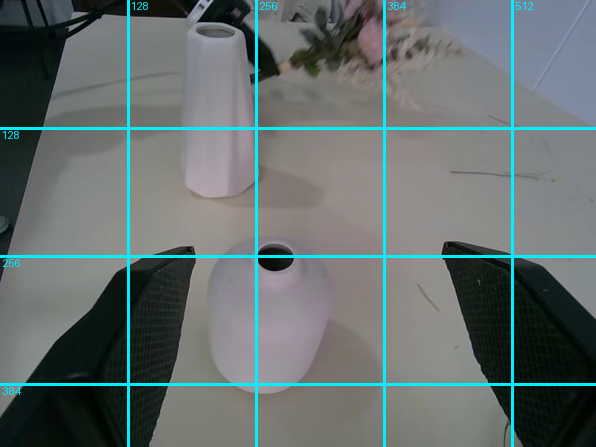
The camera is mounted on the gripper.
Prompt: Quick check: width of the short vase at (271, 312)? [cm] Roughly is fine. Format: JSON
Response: {"value_cm": 6}

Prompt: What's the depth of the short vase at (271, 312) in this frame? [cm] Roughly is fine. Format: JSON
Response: {"value_cm": 18}

